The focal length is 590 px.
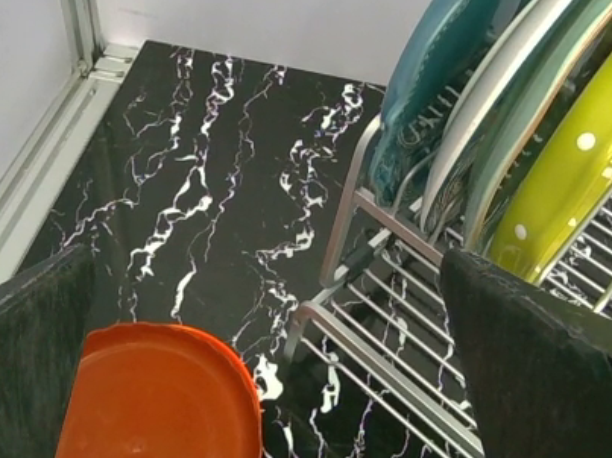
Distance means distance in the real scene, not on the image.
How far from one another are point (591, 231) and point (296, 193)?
313mm

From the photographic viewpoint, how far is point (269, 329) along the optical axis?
20.29 inches

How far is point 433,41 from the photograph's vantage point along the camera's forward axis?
249 mm

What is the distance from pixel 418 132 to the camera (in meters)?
0.290

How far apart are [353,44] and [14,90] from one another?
15.16 inches

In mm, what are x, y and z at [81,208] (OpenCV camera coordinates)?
(-218, -20, 564)

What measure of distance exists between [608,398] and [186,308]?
46.1 cm

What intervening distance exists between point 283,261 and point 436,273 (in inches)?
5.77

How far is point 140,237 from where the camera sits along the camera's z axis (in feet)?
1.819

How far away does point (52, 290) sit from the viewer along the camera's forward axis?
119mm

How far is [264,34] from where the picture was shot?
27.81 inches

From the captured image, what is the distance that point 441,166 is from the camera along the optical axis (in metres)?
0.272

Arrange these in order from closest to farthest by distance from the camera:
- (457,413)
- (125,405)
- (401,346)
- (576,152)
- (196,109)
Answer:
(576,152) → (125,405) → (457,413) → (401,346) → (196,109)

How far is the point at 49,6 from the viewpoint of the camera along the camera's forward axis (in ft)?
2.074

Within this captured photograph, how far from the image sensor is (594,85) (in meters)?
0.237

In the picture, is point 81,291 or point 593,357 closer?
point 593,357

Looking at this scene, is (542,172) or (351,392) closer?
(542,172)

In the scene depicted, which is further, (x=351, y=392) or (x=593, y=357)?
(x=351, y=392)

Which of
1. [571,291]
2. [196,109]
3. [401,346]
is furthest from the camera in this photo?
[196,109]

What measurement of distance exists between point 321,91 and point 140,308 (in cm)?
35.5

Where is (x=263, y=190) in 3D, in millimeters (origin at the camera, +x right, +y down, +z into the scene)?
(-44, -41, 610)

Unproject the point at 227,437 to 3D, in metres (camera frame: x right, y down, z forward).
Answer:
(-0.058, 0.151, 0.437)

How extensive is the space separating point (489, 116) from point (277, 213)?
360 millimetres
